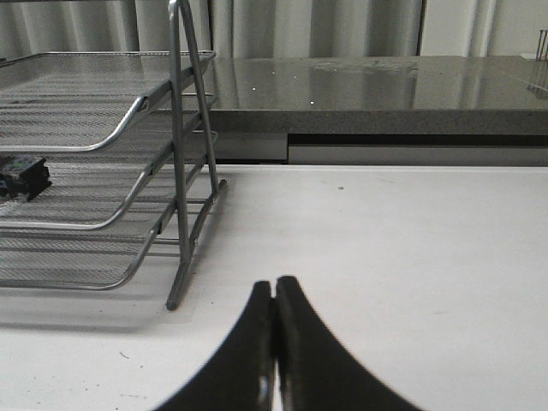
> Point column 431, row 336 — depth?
From the lens, point column 431, row 336 is about 35.3 cm away.
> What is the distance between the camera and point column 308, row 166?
The distance between the lens and point column 308, row 166 is 69.0 cm.
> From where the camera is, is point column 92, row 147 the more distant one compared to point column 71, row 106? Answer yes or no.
no
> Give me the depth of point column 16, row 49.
From where the picture was taken, point column 16, row 49 is about 129.0 cm away.
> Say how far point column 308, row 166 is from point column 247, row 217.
From point column 308, row 166 to point column 247, row 217 it is 18.7 cm.
